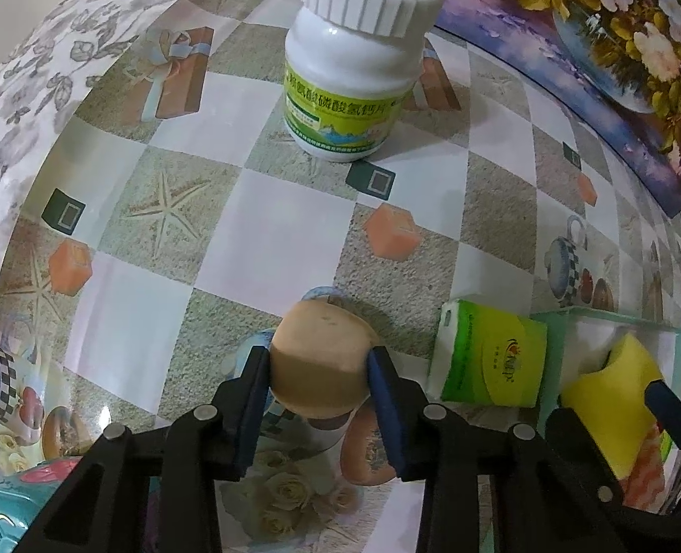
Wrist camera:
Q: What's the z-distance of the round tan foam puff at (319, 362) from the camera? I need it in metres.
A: 0.114
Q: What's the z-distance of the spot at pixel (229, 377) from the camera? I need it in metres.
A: 0.129
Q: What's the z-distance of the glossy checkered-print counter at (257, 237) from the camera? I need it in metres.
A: 0.143
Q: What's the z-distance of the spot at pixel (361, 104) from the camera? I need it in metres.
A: 0.108
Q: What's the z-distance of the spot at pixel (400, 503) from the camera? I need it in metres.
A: 0.130
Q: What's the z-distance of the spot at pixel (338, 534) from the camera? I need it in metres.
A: 0.121
